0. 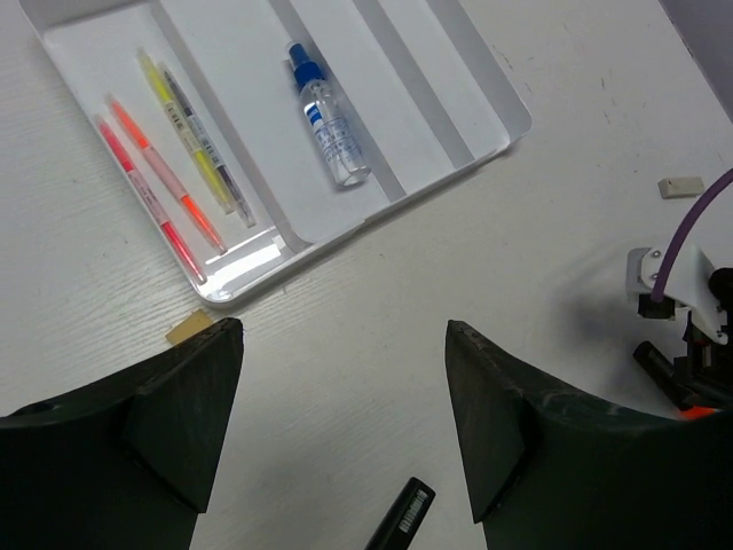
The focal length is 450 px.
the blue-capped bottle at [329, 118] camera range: 37.5 cm
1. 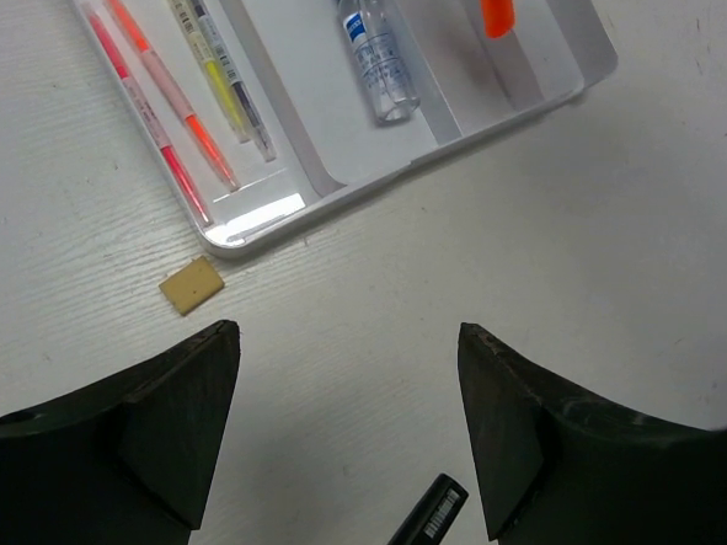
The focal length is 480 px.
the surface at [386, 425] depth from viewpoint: 32.3 cm
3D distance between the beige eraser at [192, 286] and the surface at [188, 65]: 14.5 cm
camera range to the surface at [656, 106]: 43.3 cm
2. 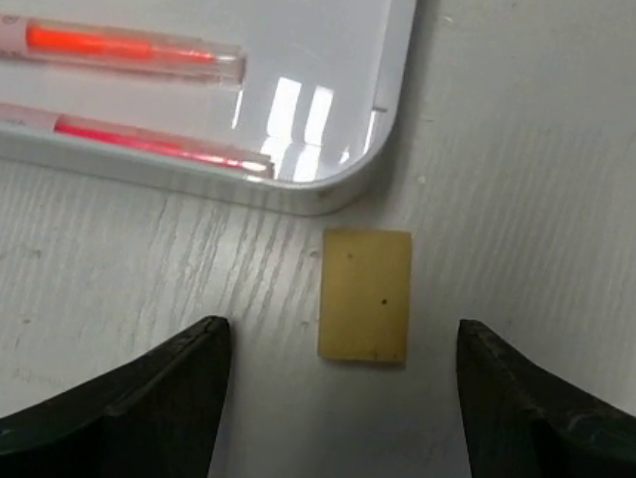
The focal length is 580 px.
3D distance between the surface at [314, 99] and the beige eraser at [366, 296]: 5.4 cm
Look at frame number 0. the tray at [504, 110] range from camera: 45.0 cm
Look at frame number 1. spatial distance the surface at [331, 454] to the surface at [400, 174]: 19.9 cm
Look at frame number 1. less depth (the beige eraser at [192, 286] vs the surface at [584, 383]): The beige eraser at [192, 286]
